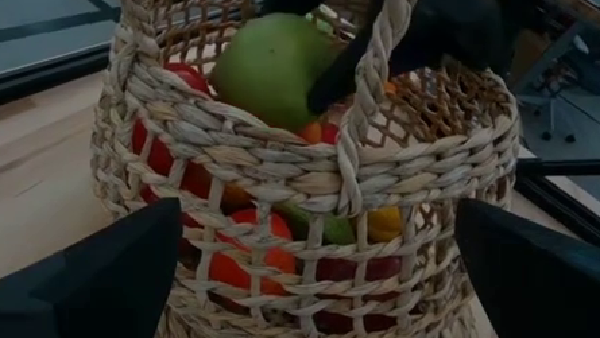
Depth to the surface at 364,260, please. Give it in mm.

approximately 206 millimetres

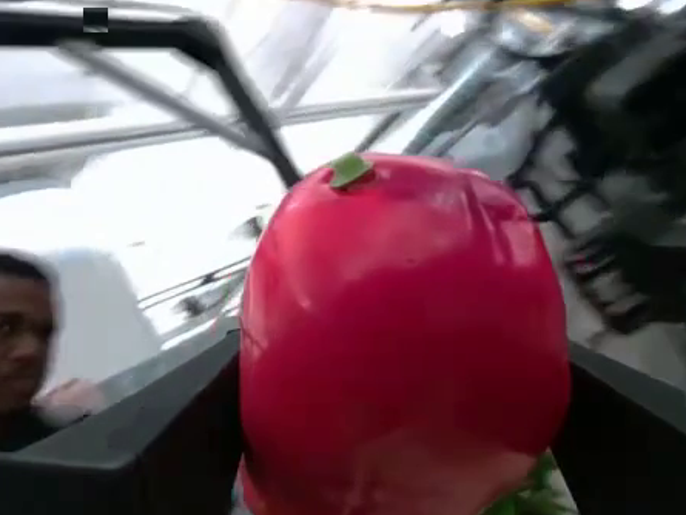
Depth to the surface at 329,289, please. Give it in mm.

approximately 75 millimetres

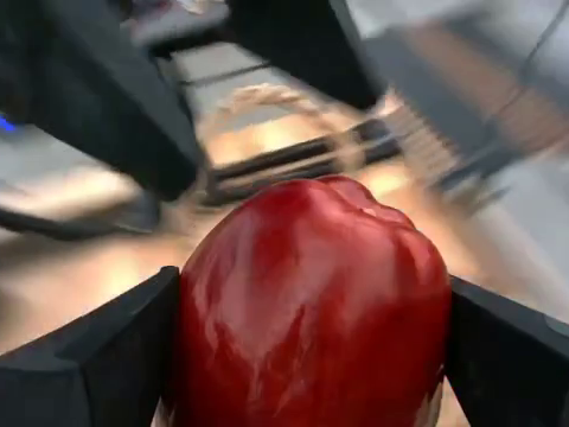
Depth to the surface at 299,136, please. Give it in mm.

approximately 641 millimetres

